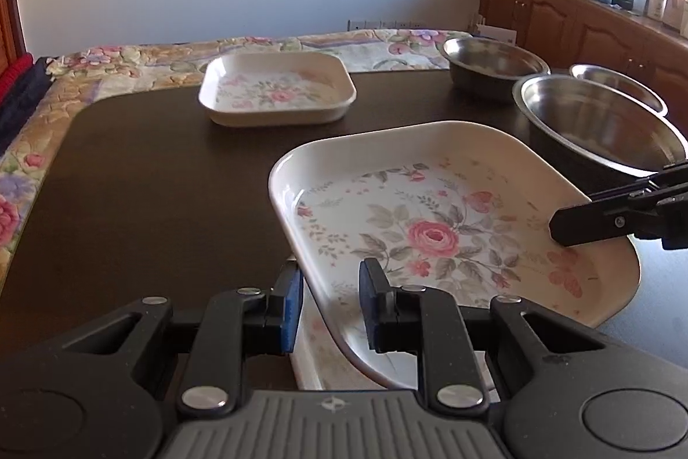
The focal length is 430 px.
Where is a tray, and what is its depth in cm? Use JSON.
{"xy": [297, 86], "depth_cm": 44.9}
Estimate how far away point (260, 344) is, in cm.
9.7
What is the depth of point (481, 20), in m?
2.168
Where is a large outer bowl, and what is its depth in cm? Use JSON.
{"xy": [603, 138], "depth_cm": 36.7}
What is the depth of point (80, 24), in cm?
178.8
